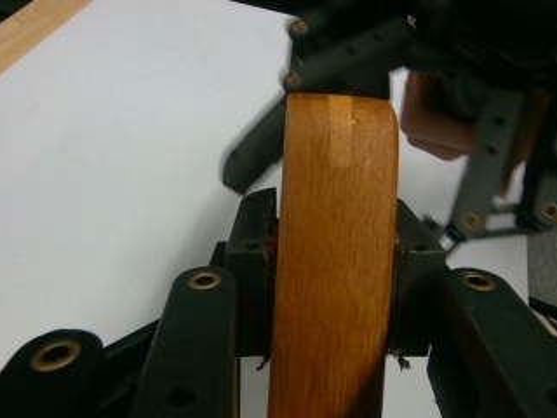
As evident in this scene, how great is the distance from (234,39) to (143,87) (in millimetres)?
120

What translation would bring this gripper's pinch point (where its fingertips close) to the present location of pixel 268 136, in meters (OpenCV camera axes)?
(-0.016, -0.036, 0.043)

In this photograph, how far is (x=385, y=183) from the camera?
77 millimetres

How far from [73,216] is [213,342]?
0.265 metres

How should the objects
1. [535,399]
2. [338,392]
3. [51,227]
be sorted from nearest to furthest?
[535,399]
[338,392]
[51,227]

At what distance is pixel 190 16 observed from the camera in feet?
1.430

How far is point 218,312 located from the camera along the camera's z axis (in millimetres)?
65

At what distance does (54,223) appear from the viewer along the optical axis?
277mm

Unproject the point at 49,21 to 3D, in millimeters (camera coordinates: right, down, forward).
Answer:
(-271, -222, 445)

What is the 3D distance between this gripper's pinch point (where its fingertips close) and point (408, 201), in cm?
22.0

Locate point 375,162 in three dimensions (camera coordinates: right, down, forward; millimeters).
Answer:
(20, -10, 78)

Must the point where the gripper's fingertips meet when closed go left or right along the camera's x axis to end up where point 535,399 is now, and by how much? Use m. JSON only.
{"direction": "right", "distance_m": 0.021}

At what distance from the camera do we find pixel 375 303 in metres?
0.076

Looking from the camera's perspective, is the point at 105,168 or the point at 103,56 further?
the point at 103,56

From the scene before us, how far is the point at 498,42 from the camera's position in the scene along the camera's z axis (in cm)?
12.4

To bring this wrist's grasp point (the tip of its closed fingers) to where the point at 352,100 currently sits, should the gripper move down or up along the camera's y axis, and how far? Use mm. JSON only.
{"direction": "up", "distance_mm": 30}

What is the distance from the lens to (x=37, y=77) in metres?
0.366

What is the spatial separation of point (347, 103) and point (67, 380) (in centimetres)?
7.0

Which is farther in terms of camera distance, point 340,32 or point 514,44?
point 340,32

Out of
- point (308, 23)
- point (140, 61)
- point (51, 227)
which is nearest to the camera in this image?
point (308, 23)

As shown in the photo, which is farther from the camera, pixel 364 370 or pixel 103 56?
pixel 103 56

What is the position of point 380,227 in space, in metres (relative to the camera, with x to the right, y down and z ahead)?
(0.021, 0.004, 0.077)

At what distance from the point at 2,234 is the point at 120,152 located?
10.4 centimetres

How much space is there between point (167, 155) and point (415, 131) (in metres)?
0.208

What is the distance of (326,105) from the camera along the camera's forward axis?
0.079 m

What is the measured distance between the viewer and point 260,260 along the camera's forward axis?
0.079 meters

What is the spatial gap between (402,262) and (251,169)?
0.092 metres
